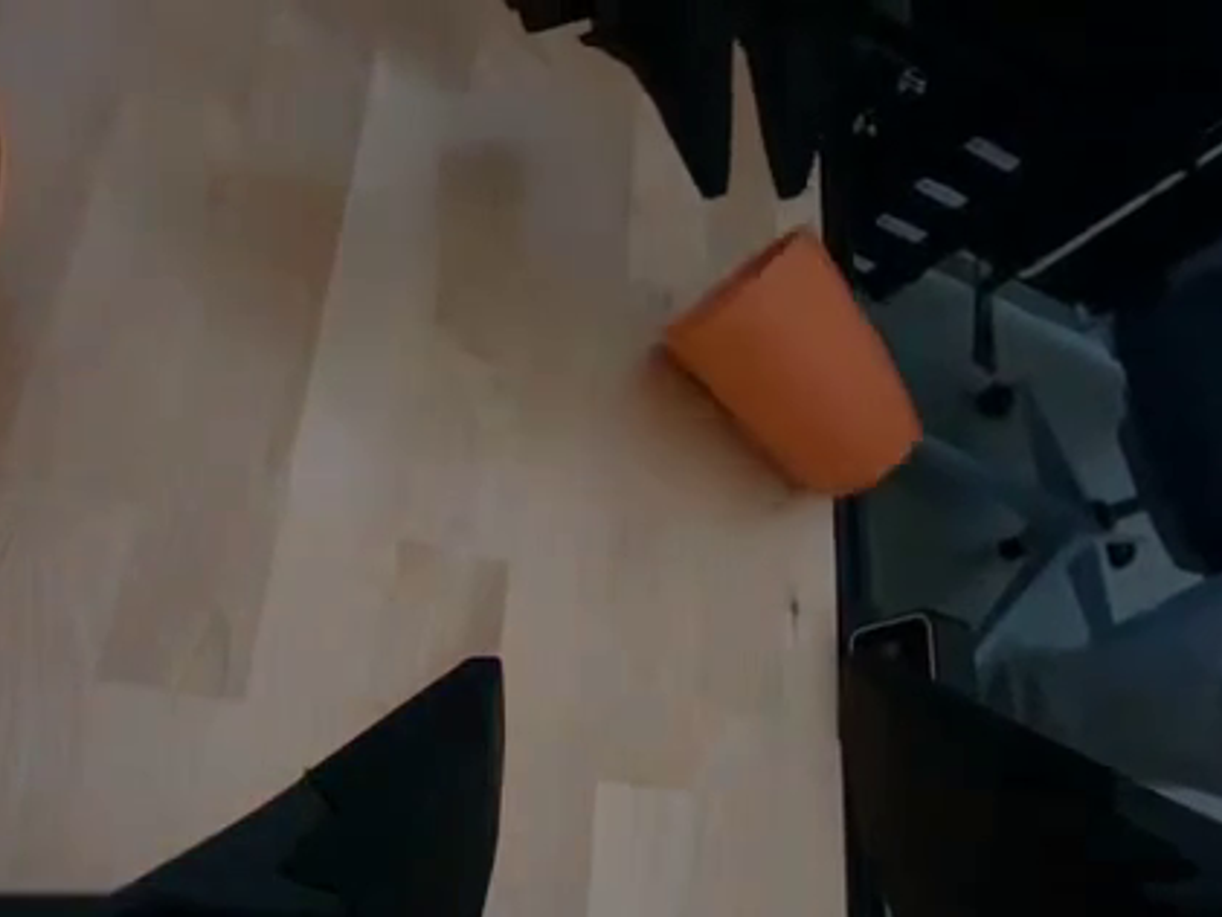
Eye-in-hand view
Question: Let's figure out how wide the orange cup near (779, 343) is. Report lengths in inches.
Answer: 2.6 in.

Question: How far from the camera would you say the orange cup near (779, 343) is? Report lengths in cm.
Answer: 37.5 cm.

